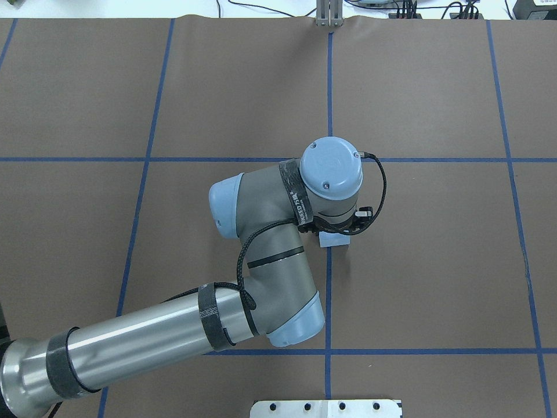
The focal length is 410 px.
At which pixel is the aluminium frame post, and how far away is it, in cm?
(329, 13), 99.1 cm
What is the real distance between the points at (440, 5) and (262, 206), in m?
1.008
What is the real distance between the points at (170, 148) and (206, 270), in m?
0.294
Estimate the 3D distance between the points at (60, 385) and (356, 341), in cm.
46.9
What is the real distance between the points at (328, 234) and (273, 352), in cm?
24.2
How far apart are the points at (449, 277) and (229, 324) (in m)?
0.482
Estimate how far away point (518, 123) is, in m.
0.936
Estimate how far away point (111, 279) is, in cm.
79.9
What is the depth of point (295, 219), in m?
0.513
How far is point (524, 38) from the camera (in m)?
1.023
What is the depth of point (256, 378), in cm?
73.9
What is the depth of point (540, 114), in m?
0.942
